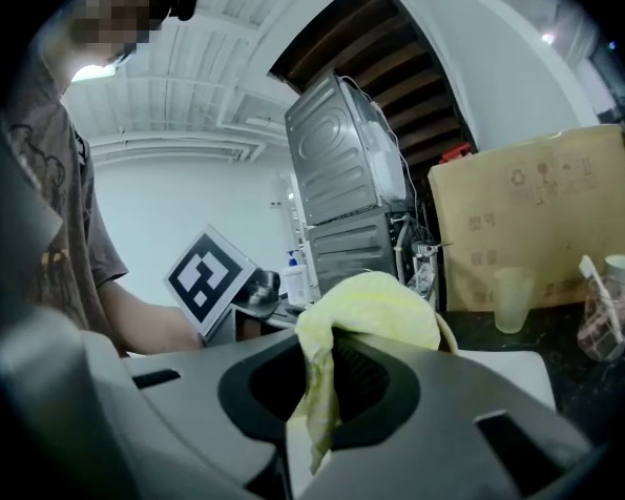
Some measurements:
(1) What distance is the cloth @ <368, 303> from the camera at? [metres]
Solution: I'd say 0.096 metres.
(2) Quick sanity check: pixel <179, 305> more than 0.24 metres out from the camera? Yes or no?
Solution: no
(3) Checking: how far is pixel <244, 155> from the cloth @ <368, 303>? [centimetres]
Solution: I'd say 258.4 centimetres.
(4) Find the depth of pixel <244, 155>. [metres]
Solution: 2.009 metres or so.
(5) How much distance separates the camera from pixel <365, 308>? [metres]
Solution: About 0.094 metres from the camera.
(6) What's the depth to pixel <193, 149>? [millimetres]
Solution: The depth is 1585 millimetres.
